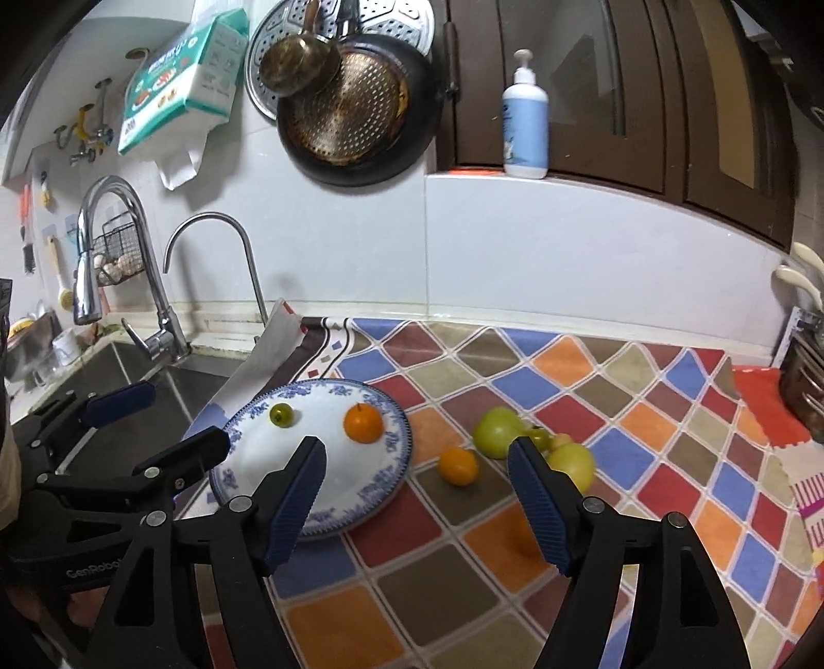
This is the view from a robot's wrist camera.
width of the lone orange at (x=457, y=466):
38 mm.
the small green fruit at (x=282, y=415) distance from viewpoint:
323 mm.
nearer the camera, the cloth at (x=644, y=412) or the lone orange at (x=457, y=466):
The lone orange.
camera-to-plate at (x=392, y=448) distance:
298 mm.
